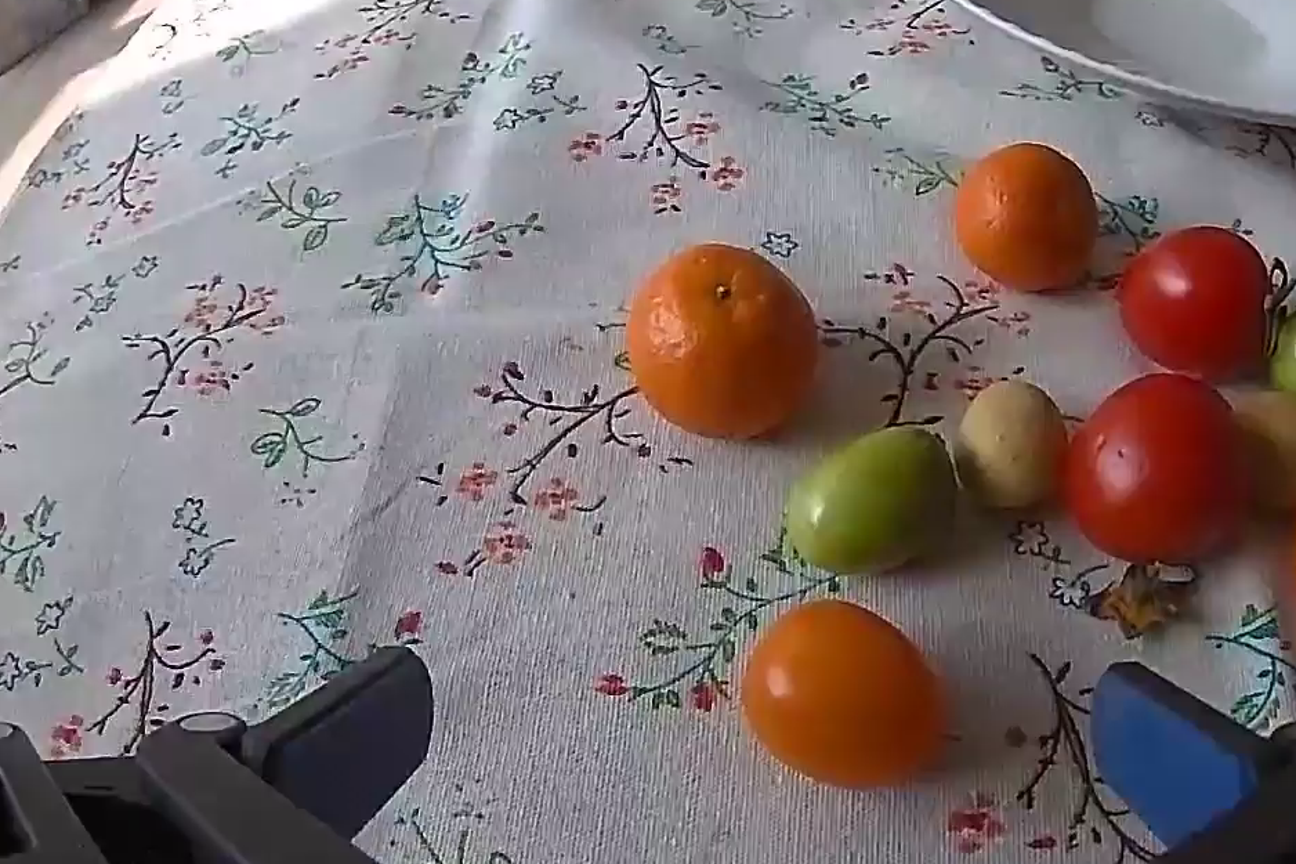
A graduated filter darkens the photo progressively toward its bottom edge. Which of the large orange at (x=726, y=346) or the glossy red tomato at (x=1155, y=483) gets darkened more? the glossy red tomato
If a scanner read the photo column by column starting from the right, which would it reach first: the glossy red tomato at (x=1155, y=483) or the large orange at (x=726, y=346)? the glossy red tomato
